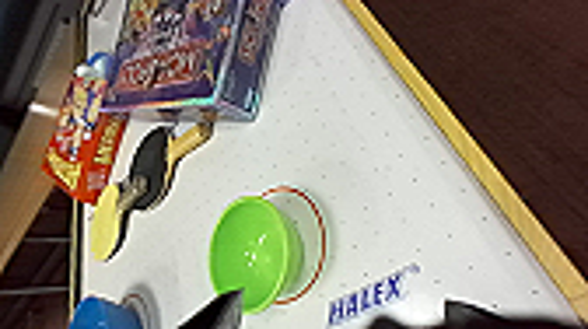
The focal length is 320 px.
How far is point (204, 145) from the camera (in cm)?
47.7
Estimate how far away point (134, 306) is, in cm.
51.8
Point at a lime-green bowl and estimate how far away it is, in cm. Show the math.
Location: (257, 246)
Edges: (217, 220), (281, 284)
Apparent span = √((281 − 217)² + (284 − 220)²) = 91 px
Physical span ≈ 9.7 cm
Distance = focal length × physical span ÷ apparent span = 320 × 9.7 ÷ 91 = 34.1 cm
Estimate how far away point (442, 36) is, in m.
1.074
